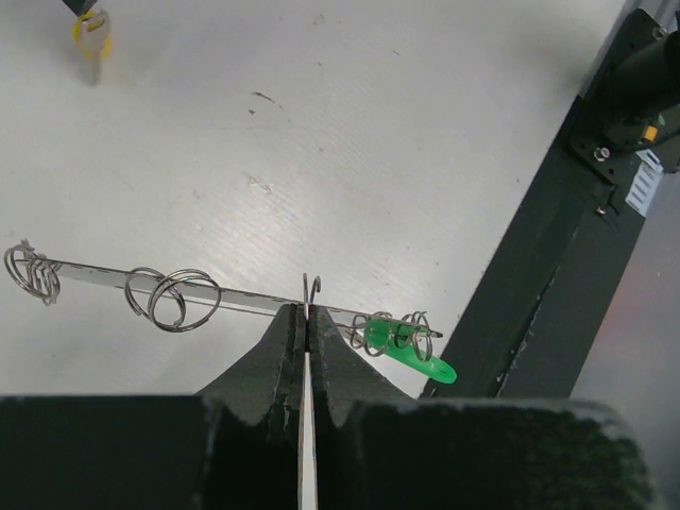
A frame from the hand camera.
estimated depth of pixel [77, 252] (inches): 11.9
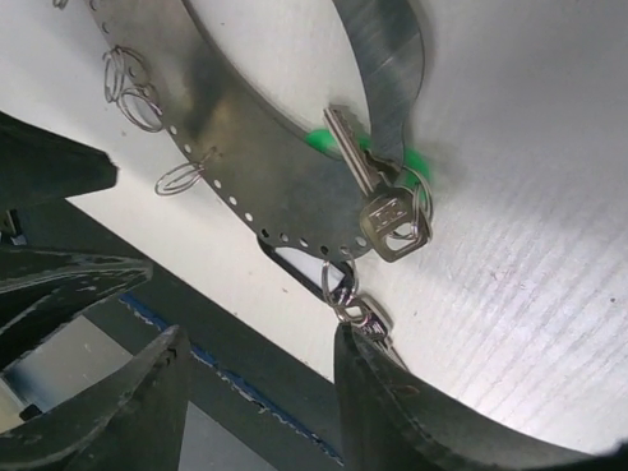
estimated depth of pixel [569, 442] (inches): 7.7
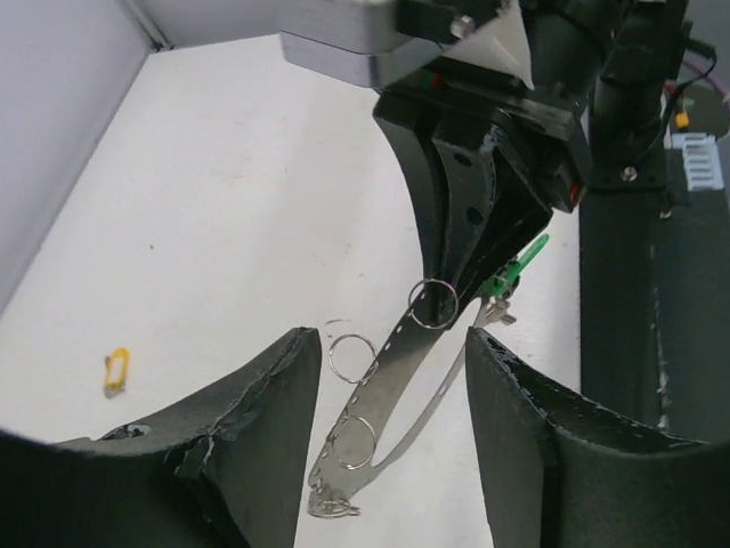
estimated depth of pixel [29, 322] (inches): 25.3
